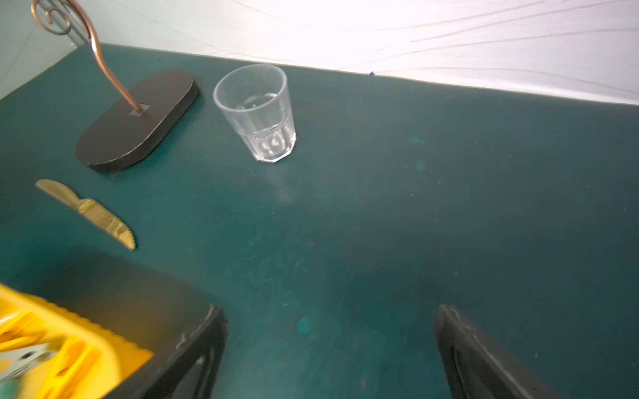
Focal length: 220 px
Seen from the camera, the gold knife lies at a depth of 29.6 centimetres.
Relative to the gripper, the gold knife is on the left.
